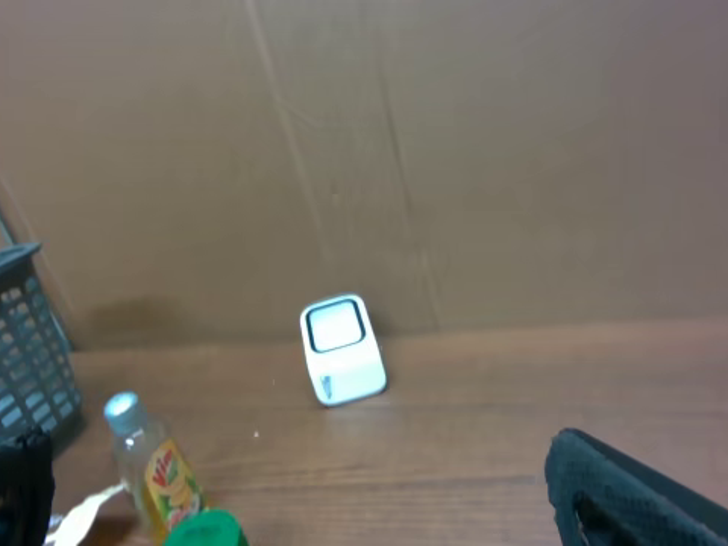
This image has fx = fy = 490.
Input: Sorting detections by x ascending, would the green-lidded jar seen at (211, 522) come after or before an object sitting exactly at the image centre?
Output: before
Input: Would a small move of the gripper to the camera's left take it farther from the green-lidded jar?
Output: no
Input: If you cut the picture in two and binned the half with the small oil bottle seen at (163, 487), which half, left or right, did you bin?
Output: left
